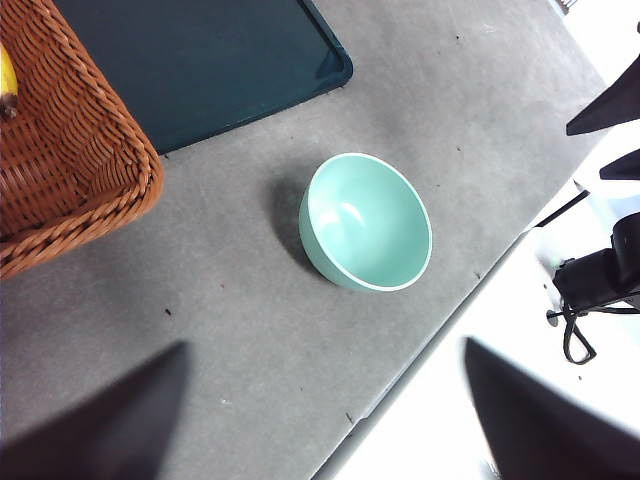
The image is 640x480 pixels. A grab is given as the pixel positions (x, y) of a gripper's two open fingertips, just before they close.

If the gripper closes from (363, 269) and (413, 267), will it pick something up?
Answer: No

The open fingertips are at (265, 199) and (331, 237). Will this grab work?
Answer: Yes

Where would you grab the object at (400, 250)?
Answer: [[341, 206], [342, 149]]

